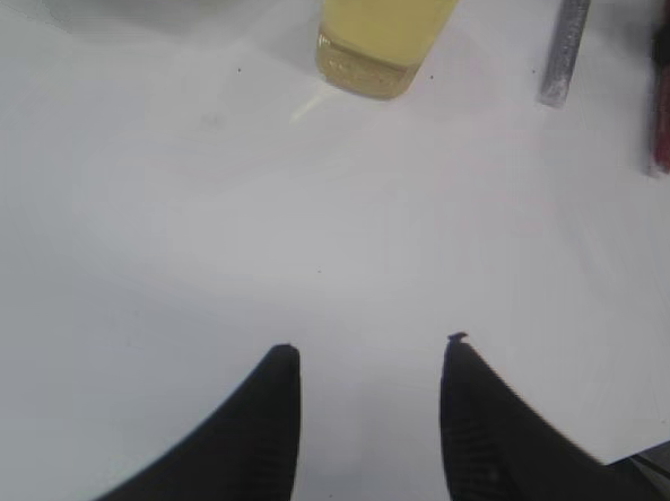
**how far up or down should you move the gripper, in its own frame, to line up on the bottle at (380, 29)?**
Shift 2.8 inches up.

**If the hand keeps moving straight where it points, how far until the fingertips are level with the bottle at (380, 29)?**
About 7.2 inches along the axis.

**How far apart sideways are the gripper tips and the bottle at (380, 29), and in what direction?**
Best guess: 0.2 inches to the right.

